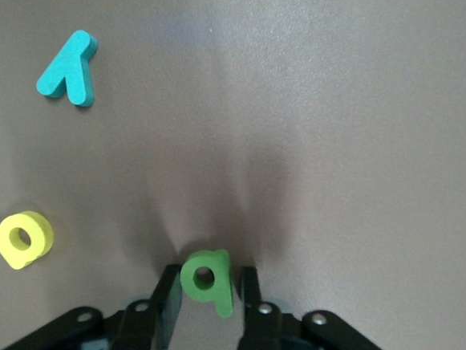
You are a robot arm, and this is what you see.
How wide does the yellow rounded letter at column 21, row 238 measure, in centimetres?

2.6

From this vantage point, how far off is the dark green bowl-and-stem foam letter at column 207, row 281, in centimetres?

15.8

